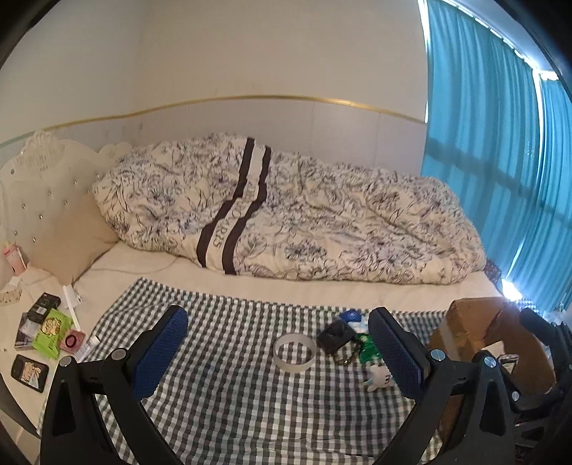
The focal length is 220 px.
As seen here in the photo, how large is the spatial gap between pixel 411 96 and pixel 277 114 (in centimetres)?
84.8

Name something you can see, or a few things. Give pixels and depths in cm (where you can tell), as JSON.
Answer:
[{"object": "beige pillow", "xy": [68, 243]}, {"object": "rumpled floral duvet", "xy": [321, 229], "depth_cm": 71.3}, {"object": "plain cream wall", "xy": [268, 53]}, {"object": "white tufted headboard", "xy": [47, 186]}, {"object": "bed", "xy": [250, 286], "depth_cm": 58.3}]

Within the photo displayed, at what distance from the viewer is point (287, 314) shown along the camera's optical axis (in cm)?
48.8

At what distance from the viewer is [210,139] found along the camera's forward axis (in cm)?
89.6

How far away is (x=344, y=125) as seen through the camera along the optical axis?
3.575ft

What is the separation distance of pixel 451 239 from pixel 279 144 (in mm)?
1015

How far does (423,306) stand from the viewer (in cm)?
49.9

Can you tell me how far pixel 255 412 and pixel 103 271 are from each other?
2.104 feet

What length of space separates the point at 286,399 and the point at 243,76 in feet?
4.813

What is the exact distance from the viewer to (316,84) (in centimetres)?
100.1

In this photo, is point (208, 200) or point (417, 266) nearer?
point (417, 266)

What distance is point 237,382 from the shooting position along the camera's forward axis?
332mm

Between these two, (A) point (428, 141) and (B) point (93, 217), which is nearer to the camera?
(B) point (93, 217)

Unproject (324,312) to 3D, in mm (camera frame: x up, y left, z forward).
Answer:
(-157, -110, 495)

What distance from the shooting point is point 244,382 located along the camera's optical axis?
1.090 ft

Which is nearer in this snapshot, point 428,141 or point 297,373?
point 297,373

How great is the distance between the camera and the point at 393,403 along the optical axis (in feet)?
0.917

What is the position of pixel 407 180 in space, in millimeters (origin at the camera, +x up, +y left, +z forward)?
(282, -564, 810)
